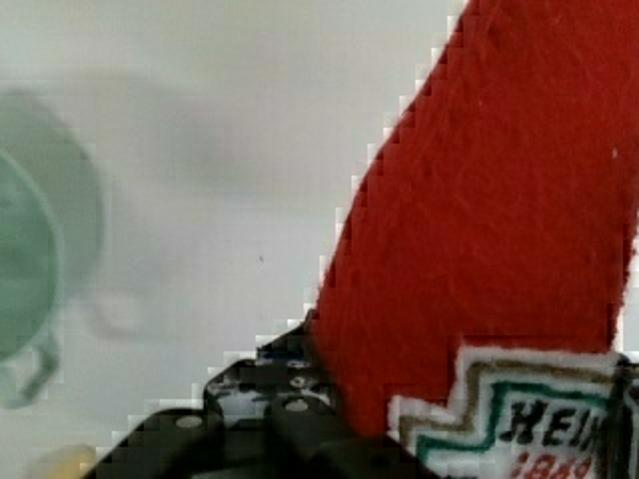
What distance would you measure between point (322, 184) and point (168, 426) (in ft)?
0.855

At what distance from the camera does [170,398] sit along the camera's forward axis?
1.100ft

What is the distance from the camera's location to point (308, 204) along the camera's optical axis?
1.154 ft

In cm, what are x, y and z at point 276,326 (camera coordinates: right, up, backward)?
(-2.4, -4.7, -33.8)

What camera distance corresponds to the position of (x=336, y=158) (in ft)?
1.162

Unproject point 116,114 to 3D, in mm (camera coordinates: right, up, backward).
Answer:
(-116, 72, -353)

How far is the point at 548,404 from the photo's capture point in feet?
0.389

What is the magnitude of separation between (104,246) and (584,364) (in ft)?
0.932

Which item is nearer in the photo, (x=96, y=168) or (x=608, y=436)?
(x=608, y=436)

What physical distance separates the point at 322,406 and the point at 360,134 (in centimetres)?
26.1

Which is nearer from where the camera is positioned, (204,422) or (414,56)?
(204,422)

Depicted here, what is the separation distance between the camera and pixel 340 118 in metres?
0.354

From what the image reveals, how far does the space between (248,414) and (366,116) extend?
267 mm

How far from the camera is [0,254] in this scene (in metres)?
0.336

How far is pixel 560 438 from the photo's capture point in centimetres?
12.0

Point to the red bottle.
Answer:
[512,200]

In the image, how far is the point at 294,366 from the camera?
13.0 cm
